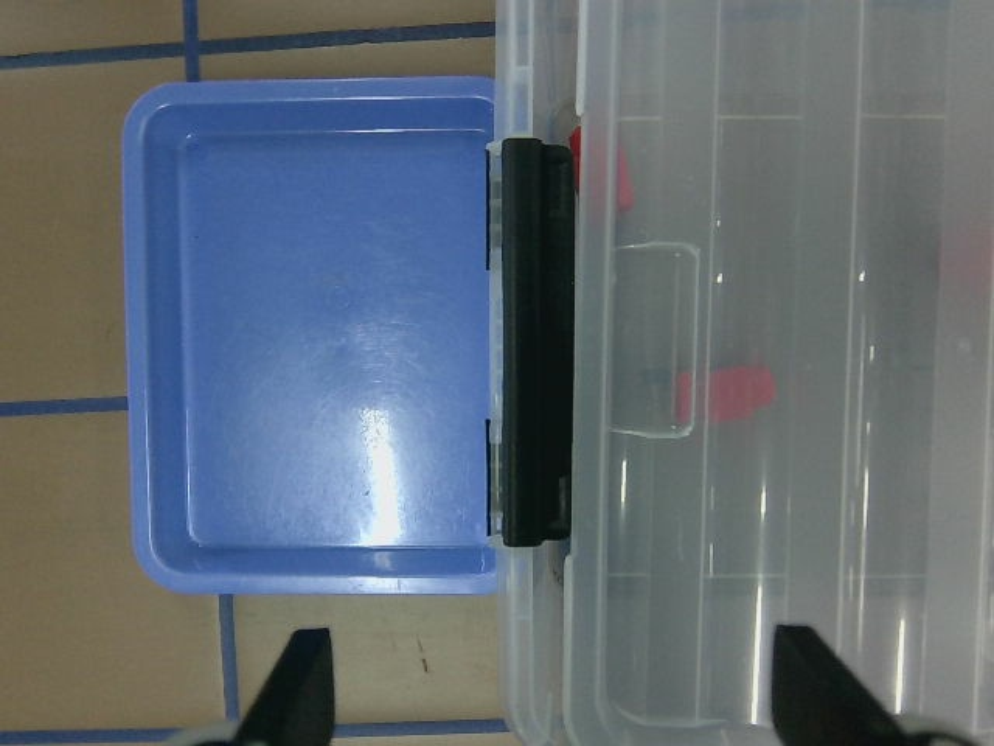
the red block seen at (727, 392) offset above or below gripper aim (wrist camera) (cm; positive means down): -3
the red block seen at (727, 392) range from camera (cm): 33
